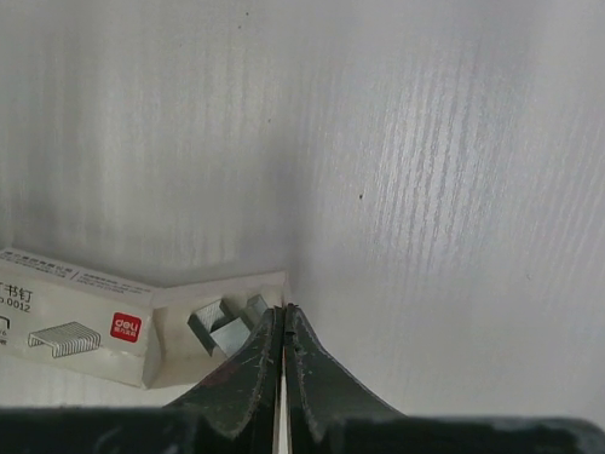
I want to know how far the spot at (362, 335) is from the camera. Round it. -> 16 cm
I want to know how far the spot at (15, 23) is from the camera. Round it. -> 13 cm
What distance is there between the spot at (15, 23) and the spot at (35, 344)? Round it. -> 9 cm
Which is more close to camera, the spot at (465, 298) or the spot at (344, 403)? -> the spot at (344, 403)
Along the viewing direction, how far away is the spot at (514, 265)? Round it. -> 15 cm
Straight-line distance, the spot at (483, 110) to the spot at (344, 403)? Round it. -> 10 cm
